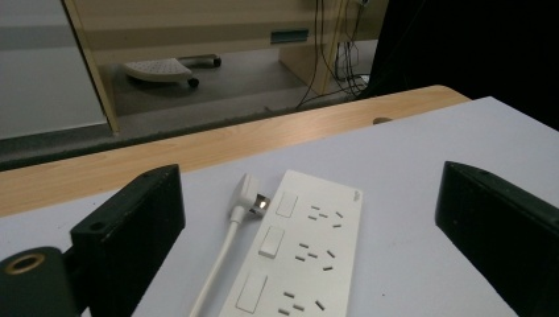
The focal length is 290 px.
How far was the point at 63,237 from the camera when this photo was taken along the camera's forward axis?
0.253m

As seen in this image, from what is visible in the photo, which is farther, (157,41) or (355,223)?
(157,41)

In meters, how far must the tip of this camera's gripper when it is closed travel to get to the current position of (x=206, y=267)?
0.173

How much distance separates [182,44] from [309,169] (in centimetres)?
113.7

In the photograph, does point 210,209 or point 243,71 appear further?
point 243,71

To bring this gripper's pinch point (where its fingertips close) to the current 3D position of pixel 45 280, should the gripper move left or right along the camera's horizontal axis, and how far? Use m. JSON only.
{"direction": "left", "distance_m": 0.052}

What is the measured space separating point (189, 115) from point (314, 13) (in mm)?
817

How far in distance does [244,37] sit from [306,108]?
519 millimetres

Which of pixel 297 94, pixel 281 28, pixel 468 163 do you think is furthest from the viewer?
pixel 297 94

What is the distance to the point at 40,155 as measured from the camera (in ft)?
3.876

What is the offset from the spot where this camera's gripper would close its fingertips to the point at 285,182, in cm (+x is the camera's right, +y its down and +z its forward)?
(-0.4, 1.7, 18.2)

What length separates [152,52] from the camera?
122.2 cm

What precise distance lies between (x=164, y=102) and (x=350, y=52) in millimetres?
1143

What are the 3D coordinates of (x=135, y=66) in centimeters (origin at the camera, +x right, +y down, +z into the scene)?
(-83.7, -53.2, 164.6)

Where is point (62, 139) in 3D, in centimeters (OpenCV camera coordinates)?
(-95.9, -8.5, 125.2)

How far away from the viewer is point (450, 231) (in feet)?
0.297

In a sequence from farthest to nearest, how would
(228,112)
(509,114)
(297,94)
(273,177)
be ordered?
(297,94) → (228,112) → (509,114) → (273,177)

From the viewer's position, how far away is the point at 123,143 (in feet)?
4.238

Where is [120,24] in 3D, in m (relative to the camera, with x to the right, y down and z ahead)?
(-0.622, -0.524, 1.110)

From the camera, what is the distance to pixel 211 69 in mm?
1934

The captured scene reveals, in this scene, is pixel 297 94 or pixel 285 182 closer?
pixel 285 182

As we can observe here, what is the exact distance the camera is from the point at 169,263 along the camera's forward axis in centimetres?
24.5

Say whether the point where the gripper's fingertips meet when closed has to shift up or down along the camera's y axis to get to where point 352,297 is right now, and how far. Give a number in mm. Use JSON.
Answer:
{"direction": "down", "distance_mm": 108}

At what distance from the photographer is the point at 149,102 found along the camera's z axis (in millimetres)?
1561

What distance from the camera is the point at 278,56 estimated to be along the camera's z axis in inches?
86.55

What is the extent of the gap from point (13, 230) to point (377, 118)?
49.2 centimetres

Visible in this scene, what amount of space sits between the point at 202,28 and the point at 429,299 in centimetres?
130.2
